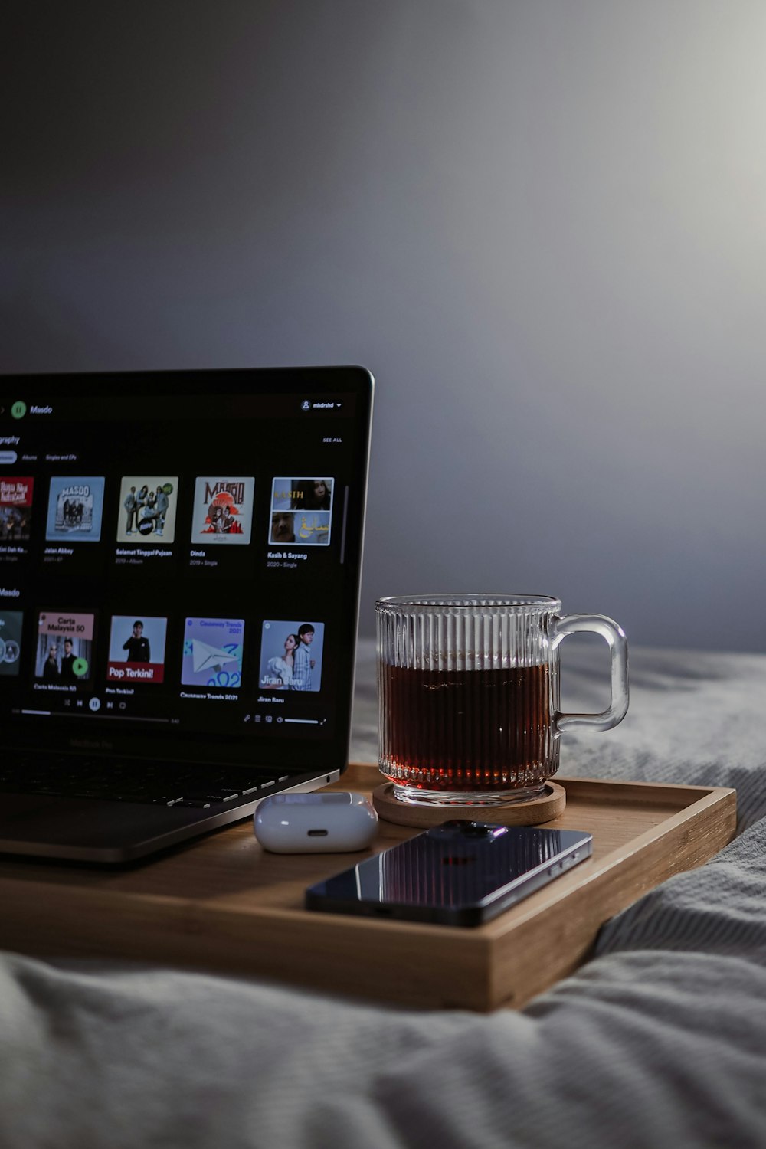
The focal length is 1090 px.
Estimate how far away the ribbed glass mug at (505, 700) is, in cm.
71.6
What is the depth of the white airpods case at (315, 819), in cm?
63.0
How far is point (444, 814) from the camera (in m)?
0.700
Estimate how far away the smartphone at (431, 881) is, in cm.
53.3
